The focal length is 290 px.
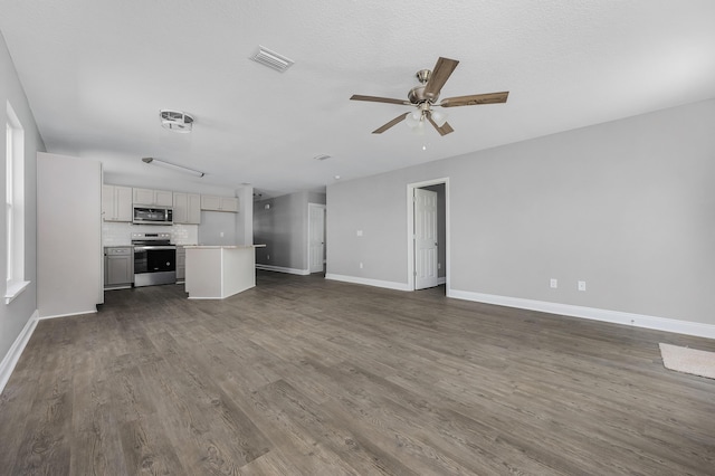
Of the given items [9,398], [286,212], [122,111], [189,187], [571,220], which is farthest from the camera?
[286,212]

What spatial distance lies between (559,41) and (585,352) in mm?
2675

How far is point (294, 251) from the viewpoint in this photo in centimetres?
880

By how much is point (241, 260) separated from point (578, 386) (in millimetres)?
5593

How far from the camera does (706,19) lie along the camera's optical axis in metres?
1.94

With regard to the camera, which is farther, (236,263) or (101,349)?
(236,263)

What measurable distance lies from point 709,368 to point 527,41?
9.83 feet

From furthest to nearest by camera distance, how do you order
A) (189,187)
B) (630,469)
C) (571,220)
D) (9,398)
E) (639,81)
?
(189,187) > (571,220) > (639,81) > (9,398) > (630,469)

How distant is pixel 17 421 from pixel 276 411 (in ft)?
4.77

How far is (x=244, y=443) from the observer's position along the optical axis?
147 centimetres

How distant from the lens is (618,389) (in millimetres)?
2012

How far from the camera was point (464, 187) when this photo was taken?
4.97 meters

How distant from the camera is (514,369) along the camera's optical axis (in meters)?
2.33

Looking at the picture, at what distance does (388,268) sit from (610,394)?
4401 millimetres

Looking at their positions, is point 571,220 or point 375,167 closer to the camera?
point 571,220

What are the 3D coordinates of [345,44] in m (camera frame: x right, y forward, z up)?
(-0.09, 2.16, 1.47)

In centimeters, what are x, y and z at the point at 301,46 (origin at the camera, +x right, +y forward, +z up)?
(-43, 218, 146)

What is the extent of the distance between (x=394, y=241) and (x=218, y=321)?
3.66 m

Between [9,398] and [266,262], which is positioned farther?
[266,262]

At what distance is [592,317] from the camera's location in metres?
3.72

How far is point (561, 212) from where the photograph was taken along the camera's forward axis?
3.99 metres

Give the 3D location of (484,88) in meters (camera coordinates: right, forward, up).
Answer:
(1.23, 2.77, 1.45)

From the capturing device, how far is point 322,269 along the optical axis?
9141 millimetres
